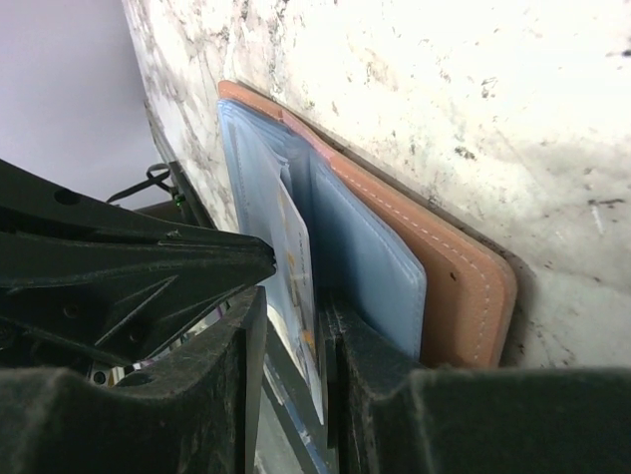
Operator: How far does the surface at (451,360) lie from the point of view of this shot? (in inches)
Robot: Approx. 3.6 inches.
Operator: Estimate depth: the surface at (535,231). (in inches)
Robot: Approx. 2.7 inches.
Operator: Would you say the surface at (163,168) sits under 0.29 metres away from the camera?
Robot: No.
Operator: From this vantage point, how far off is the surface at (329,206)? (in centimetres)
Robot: Approx. 12.2 centimetres.
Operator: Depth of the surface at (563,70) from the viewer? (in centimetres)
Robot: Approx. 5.6 centimetres.
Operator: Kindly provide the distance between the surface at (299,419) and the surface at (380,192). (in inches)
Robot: Approx. 8.8 inches.
